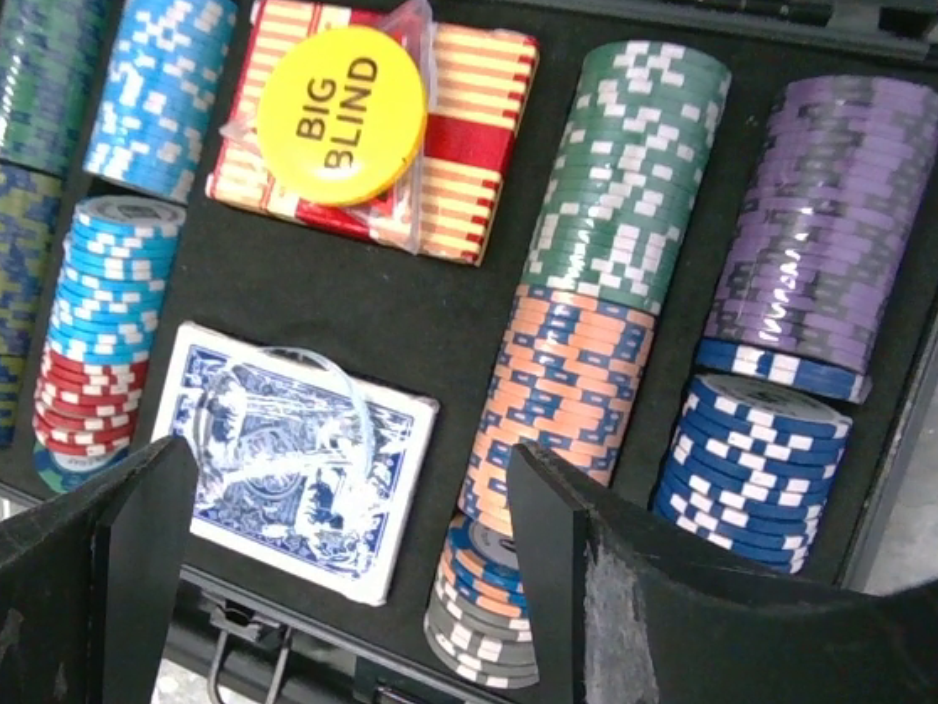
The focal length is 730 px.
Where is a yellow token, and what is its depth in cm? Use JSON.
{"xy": [342, 115], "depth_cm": 20.2}
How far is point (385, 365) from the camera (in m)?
0.224
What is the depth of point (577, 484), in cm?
11.4
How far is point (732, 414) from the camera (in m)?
0.183
